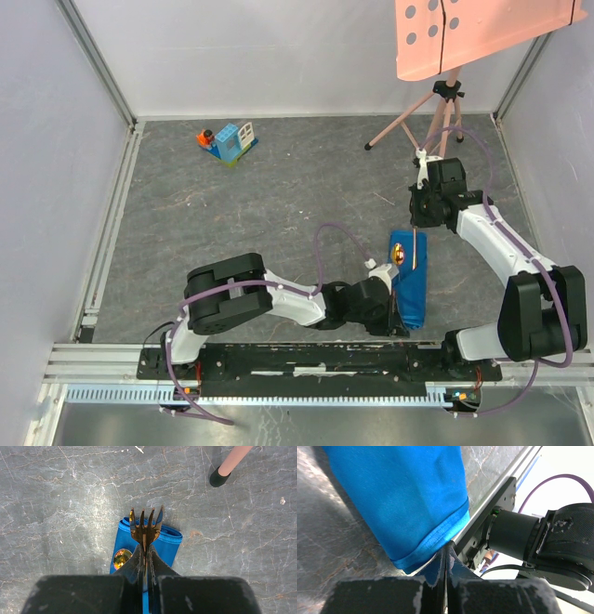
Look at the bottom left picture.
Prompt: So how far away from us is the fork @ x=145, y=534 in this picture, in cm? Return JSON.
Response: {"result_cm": 12.9}

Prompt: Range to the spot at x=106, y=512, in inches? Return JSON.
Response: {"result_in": 8.9}

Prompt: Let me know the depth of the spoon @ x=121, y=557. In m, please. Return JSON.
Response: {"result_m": 0.214}

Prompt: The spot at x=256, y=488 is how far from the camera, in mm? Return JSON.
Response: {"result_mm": 203}

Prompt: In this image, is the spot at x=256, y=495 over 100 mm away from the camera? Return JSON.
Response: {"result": true}

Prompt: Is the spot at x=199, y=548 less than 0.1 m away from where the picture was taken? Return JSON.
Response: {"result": false}

